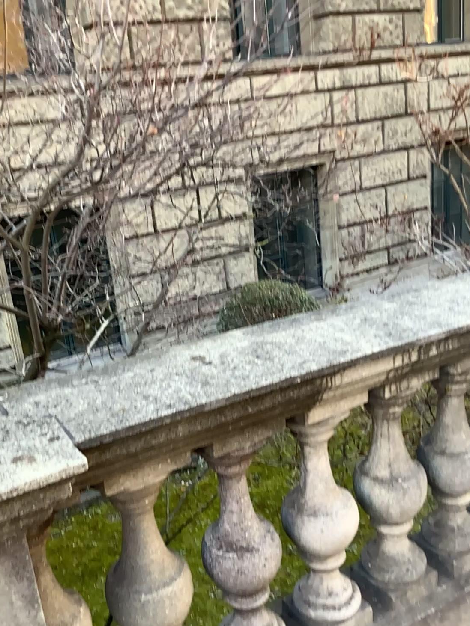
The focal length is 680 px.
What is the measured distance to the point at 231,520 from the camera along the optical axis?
5.47ft

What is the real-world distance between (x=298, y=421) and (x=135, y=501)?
0.43 metres

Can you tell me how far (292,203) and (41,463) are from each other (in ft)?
4.98

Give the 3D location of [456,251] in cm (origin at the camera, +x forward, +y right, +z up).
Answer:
(302, 97, 27)

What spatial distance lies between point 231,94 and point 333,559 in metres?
1.39

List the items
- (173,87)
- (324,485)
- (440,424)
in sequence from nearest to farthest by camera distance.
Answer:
(324,485)
(173,87)
(440,424)

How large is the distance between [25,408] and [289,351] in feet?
1.91

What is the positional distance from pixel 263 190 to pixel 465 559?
1345 millimetres

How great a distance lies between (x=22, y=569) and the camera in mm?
1214

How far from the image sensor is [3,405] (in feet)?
4.26

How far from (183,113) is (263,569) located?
1199mm

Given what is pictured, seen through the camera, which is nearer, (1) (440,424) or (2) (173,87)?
(2) (173,87)

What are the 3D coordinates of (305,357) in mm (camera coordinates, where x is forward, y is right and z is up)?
(1493, 153, -97)

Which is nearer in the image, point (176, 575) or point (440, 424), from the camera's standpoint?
point (176, 575)

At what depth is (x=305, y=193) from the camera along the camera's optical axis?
2371mm

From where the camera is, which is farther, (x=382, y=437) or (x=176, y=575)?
(x=382, y=437)

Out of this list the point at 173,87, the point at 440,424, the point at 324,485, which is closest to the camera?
the point at 324,485

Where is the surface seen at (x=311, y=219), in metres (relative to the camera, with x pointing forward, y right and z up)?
(2.40, 0.27, 0.33)

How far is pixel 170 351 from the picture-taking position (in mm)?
1576

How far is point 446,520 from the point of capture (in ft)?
6.75

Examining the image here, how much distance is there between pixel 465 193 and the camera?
115 inches

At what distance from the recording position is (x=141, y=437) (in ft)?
4.31

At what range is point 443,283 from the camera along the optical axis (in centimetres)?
197
